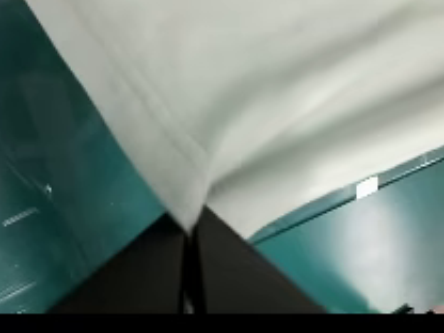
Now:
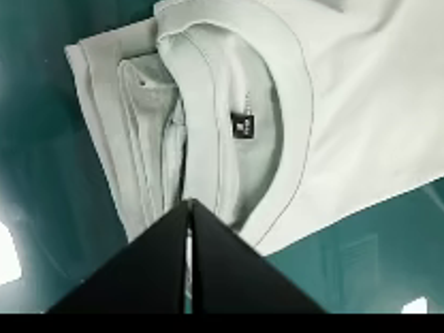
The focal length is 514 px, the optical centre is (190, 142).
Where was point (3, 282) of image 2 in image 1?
out of view
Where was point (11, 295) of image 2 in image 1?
out of view
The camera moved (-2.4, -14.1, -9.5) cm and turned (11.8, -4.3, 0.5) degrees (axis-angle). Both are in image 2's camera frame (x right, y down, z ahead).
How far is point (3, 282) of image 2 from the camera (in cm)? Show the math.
Same point in image 1: out of view, so can't triangulate
Depth by eye ~ 33.9 cm
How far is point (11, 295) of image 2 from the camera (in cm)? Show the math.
Same point in image 1: out of view, so can't triangulate
Depth by eye ~ 34.1 cm
